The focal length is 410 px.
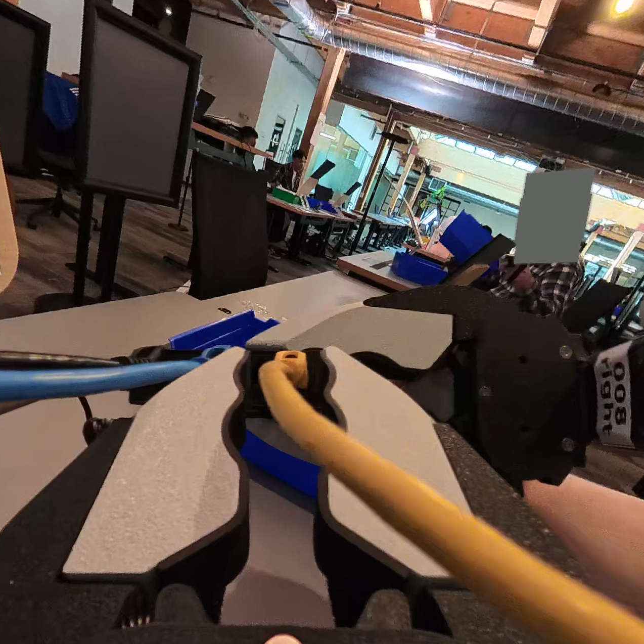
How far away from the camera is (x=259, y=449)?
43.3 centimetres

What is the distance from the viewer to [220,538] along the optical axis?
62 millimetres

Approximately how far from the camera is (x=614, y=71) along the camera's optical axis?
5.082m

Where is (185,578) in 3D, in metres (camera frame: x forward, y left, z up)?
(0.059, 0.022, -0.042)

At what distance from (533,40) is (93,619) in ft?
20.964

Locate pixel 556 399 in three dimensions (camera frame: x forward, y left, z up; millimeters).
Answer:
(183, -100, -36)

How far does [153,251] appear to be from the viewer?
372.4 cm

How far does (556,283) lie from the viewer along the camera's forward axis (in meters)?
2.565

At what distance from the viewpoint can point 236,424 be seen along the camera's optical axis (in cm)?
9.5

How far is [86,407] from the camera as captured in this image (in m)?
0.407

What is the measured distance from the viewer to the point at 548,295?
8.154ft

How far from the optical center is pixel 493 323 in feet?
0.613

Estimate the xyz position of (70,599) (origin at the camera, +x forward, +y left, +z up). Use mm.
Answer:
(51, 37, -41)
